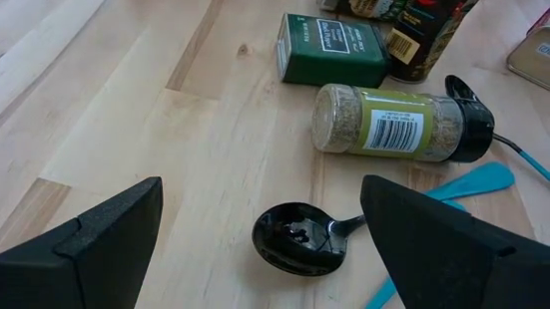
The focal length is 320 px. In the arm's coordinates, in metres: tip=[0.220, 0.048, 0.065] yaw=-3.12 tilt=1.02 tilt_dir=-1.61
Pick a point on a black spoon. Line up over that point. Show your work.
Black spoon: pixel (303, 239)
Spot straight below the gripper: (239, 262)
Gap right in the picture ≈ 0.029 m
Gap up in the picture ≈ 0.004 m
Picture right, in the arm's axes = (cos(yaw), sin(yaw)) = (cos(-3.12), sin(-3.12)) = (-1.000, -0.022)
Picture up, in the arm's axes = (-sin(yaw), cos(yaw)) = (0.022, -1.000)
Move = gap right × picture right + gap up × picture up = 0.029 × (-1.000, -0.022) + 0.004 × (0.022, -1.000) = (-0.029, -0.005) m
Target = tip + move = (0.220, 0.048) + (-0.029, -0.005) = (0.191, 0.043) m
Length of the move = √((-0.029)² + (-0.005)²) = 0.029 m
Lined up to begin with (within 0.02 m)? 0.029 ≥ 0.02, so no
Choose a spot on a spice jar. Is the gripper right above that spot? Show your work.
Spice jar: pixel (390, 122)
Spot straight below the gripper: (239, 262)
Gap right in the picture ≈ 0.089 m
Gap up in the picture ≈ 0.072 m
Picture right, in the arm's axes = (cos(yaw), sin(yaw)) = (cos(-3.12), sin(-3.12)) = (-1.000, -0.022)
Picture up, in the arm's axes = (-sin(yaw), cos(yaw)) = (0.022, -1.000)
Move = gap right × picture right + gap up × picture up = 0.089 × (-1.000, -0.022) + 0.072 × (0.022, -1.000) = (-0.087, -0.074) m
Target = tip + move = (0.220, 0.048) + (-0.087, -0.074) = (0.133, -0.026) m
Length of the move = √((-0.087)² + (-0.074)²) = 0.114 m
Lined up (within 0.02 m)? 0.114 ≥ 0.02, so no
